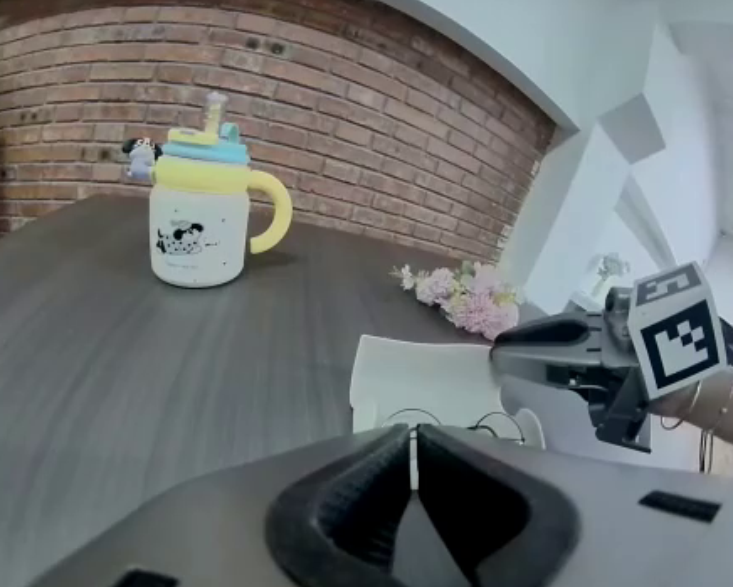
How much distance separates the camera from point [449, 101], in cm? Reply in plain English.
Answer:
The camera sees point [449, 101] at a depth of 69.2 cm.
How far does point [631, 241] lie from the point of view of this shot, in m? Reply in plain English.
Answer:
The distance from the camera to point [631, 241] is 1.280 m.
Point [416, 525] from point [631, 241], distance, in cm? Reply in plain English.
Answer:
Point [416, 525] and point [631, 241] are 233.0 cm apart.
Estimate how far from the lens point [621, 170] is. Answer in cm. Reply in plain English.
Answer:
Along the camera's viewing axis, point [621, 170] is 73.6 cm out.
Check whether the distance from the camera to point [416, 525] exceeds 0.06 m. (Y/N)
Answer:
Y
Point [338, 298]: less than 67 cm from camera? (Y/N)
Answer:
Y
